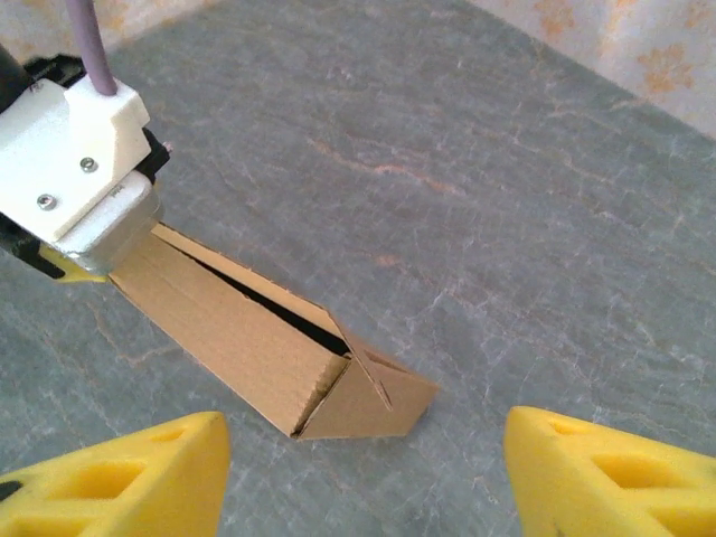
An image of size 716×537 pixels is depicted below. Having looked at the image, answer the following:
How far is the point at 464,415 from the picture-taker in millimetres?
327

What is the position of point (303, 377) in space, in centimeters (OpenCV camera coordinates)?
(-2.5, 4.7, 18.3)

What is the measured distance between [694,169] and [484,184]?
19.8cm

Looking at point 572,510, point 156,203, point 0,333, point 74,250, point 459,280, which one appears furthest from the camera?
point 0,333

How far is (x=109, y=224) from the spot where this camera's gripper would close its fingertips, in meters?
0.134

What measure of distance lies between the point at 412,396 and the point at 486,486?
0.303ft

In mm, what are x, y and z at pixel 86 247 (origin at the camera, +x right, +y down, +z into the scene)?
(-105, -7, 165)

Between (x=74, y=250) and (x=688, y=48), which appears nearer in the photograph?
(x=74, y=250)

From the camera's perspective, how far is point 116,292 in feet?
1.374

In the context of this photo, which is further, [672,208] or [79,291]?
[79,291]

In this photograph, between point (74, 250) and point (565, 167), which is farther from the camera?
point (565, 167)

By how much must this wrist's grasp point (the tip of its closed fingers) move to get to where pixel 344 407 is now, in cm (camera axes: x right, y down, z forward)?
(-0.9, 3.0, 10.5)

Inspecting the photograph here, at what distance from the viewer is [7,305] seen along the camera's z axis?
426 mm

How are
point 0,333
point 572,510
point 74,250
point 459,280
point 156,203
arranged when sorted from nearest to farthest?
point 572,510, point 74,250, point 156,203, point 459,280, point 0,333

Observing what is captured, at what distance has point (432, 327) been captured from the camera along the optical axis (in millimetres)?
365

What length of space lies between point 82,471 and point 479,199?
1.320 ft

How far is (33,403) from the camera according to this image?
37.0 centimetres

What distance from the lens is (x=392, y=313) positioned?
37.5 cm

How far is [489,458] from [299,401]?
19.2cm

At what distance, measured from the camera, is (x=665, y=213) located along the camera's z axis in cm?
39.6

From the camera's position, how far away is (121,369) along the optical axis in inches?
14.86

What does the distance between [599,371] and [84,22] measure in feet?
1.207

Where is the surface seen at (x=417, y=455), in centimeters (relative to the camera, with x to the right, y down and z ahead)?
(4.0, 13.9, 31.6)

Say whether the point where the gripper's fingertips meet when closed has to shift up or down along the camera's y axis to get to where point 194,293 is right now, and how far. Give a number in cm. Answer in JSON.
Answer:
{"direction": "up", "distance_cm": 2.0}

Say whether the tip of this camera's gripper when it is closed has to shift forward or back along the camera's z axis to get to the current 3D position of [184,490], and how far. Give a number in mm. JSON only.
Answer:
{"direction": "back", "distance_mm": 20}

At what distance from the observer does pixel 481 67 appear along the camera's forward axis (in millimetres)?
527

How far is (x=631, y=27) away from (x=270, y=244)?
42.8 centimetres
